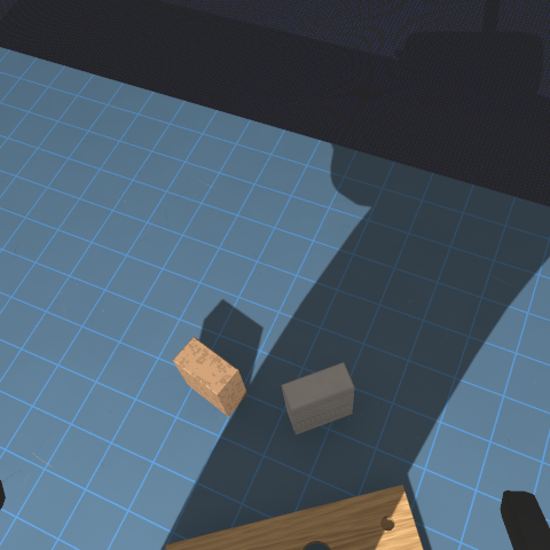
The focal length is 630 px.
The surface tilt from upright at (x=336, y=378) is 90°.
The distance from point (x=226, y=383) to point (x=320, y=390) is 6.1 cm.
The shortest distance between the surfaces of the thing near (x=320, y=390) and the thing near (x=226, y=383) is 3.1 cm.
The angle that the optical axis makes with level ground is 61°.
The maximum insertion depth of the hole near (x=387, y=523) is 0.9 cm.
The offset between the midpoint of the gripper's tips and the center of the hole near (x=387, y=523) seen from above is 5.9 cm.
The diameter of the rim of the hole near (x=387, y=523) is 0.9 cm.
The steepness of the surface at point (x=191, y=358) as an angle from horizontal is 0°.
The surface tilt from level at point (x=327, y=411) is 90°.
